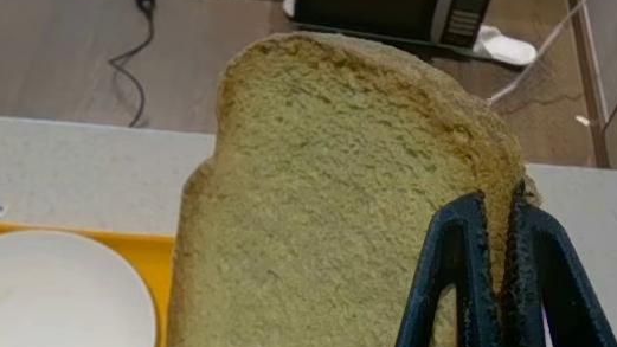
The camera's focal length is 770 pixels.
1. What's the depth to the spot at pixel <501, 76> (m)? Format: JSON
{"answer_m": 2.06}
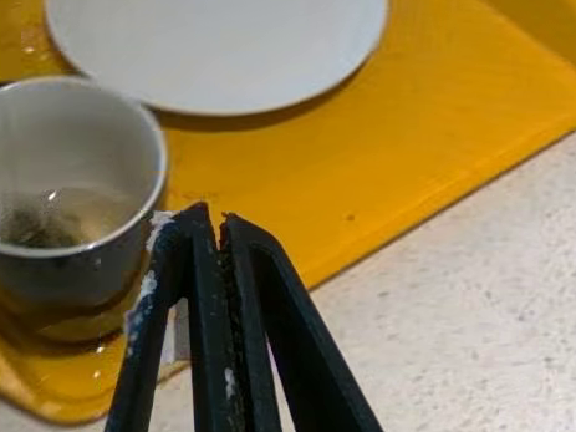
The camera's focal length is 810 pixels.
2. What's the depth to the mug at <51, 184> (m)? Format: JSON
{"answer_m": 0.35}
